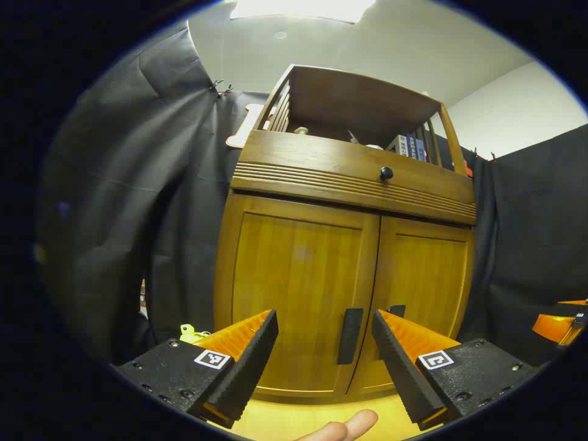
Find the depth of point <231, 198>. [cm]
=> 32.4 cm
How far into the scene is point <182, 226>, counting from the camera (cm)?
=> 67.8 cm
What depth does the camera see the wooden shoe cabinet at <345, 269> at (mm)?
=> 308 mm
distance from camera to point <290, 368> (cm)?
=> 27.1 cm
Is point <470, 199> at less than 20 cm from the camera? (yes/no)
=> no
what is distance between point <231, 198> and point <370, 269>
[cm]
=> 27.6 cm
